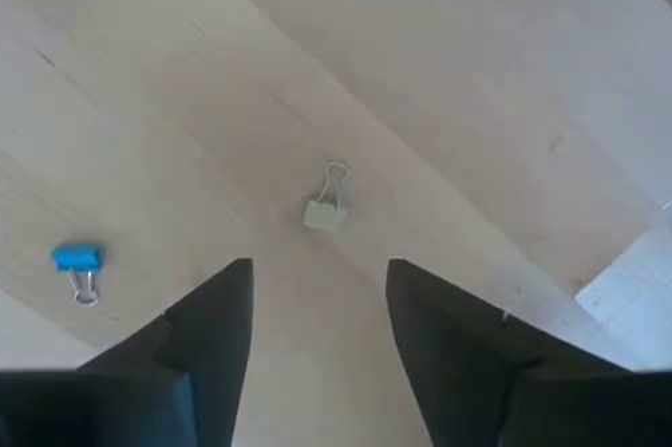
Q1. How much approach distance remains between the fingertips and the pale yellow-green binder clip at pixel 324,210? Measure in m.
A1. 0.053 metres

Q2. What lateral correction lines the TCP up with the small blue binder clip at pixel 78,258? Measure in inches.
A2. left 3.5 inches

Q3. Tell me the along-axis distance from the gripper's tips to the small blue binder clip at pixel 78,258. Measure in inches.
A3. 1.8 inches

